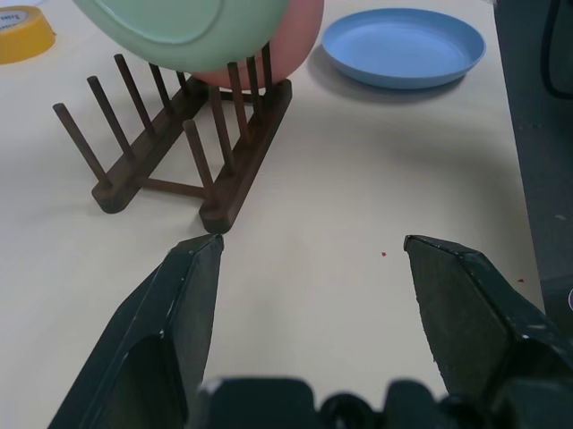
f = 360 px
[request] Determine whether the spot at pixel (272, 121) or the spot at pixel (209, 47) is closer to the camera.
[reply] The spot at pixel (209, 47)
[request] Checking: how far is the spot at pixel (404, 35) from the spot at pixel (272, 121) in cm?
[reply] Around 25.5cm
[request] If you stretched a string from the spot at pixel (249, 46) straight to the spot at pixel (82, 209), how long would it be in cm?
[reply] Around 19.5cm
